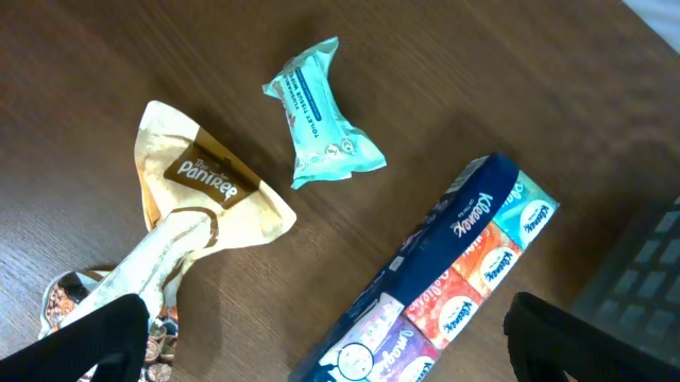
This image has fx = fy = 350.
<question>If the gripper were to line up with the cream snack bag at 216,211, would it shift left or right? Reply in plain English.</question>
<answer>Left, I think.</answer>
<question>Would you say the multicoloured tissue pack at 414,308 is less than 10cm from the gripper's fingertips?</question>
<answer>No.</answer>
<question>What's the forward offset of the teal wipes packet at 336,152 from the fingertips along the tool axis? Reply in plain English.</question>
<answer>20cm ahead.</answer>
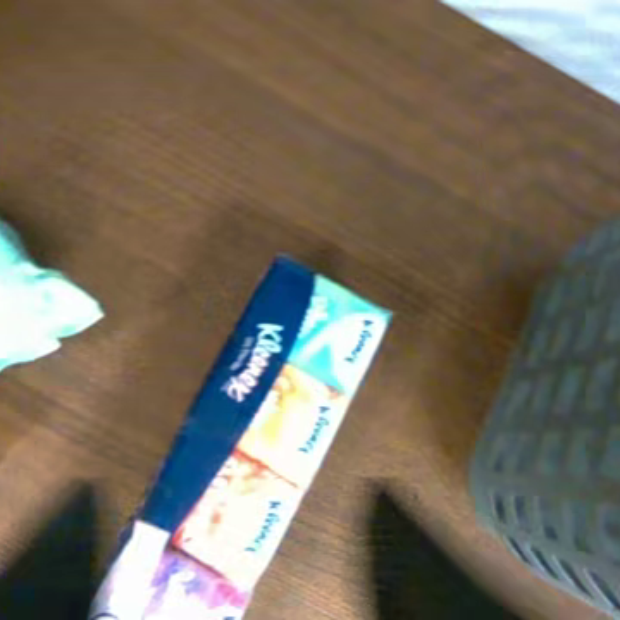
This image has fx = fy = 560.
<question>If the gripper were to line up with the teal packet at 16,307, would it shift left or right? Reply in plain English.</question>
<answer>Left, I think.</answer>
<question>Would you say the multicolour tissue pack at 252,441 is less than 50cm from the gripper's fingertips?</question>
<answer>Yes.</answer>
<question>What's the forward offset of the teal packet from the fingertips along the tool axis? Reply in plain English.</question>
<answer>19cm ahead.</answer>
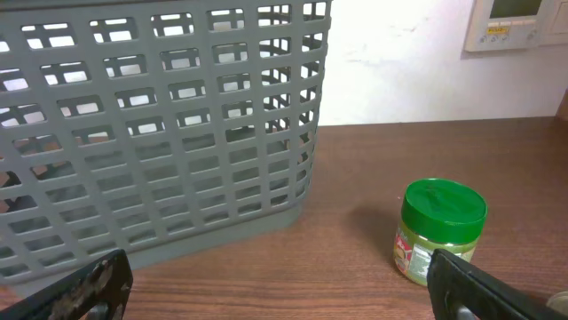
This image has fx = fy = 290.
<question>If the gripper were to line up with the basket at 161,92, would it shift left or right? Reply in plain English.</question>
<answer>Left, I think.</answer>
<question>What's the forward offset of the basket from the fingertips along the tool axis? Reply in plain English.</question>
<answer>14cm ahead.</answer>
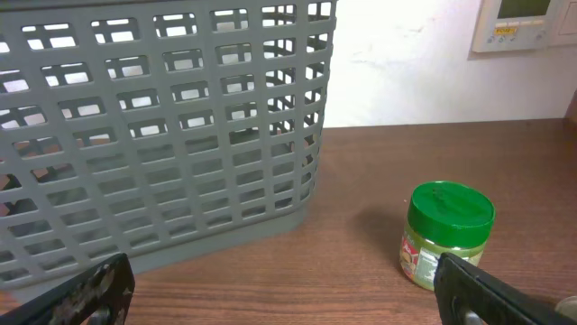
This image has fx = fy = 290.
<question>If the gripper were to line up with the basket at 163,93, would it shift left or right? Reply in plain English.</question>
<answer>Left, I think.</answer>
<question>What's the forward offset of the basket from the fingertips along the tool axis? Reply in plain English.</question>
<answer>14cm ahead.</answer>
